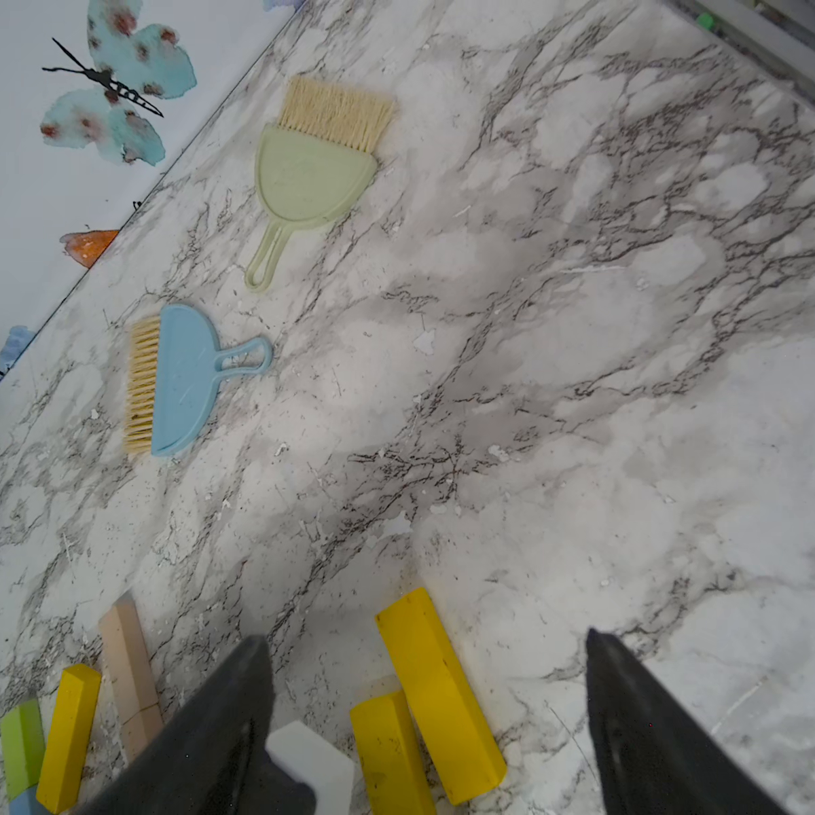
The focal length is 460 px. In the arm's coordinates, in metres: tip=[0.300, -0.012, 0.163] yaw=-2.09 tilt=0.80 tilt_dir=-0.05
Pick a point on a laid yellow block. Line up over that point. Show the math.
Laid yellow block: pixel (79, 683)
Spot straight below the gripper: (548, 579)
Error right in the picture ~ -0.359 m
Error up in the picture ~ -0.089 m
Picture right, in the arm's axes = (cos(yaw), sin(yaw)) = (cos(-2.09), sin(-2.09)) = (-0.496, -0.868)
Picture up, in the arm's axes = (-sin(yaw), cos(yaw)) = (0.868, -0.496)
Move = error right * picture right + error up * picture up = -0.359 * (-0.496, -0.868) + (-0.089) * (0.868, -0.496) = (0.101, 0.356) m
New position = tip + move = (0.300, -0.012) + (0.101, 0.356) = (0.401, 0.344) m
Distance to move = sqrt(0.101**2 + 0.356**2) = 0.370 m
Already lined up (within 0.02 m)? 0.370 >= 0.02, so no
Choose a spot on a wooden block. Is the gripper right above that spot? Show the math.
Wooden block: pixel (120, 623)
Spot straight below the gripper: (548, 579)
Error right in the picture ~ -0.318 m
Error up in the picture ~ -0.046 m
Picture right, in the arm's axes = (cos(yaw), sin(yaw)) = (cos(-2.09), sin(-2.09)) = (-0.496, -0.868)
Picture up, in the arm's axes = (-sin(yaw), cos(yaw)) = (0.868, -0.496)
Move = error right * picture right + error up * picture up = -0.318 * (-0.496, -0.868) + (-0.046) * (0.868, -0.496) = (0.118, 0.299) m
New position = tip + move = (0.300, -0.012) + (0.118, 0.299) = (0.418, 0.287) m
Distance to move = sqrt(0.118**2 + 0.299**2) = 0.321 m
Lined up (within 0.02 m)? 0.321 >= 0.02, so no
